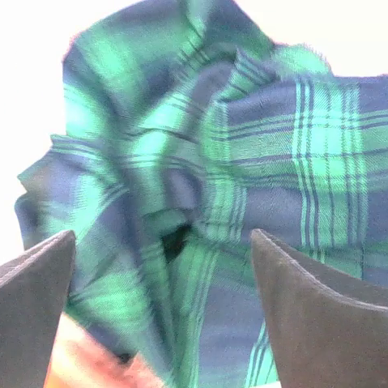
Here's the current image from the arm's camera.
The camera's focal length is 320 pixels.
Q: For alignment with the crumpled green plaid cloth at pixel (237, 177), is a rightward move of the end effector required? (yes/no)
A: yes
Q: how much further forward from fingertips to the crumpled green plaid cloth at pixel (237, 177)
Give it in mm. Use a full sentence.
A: For the fingertips to be even with the crumpled green plaid cloth at pixel (237, 177), the arm must advance 79 mm.
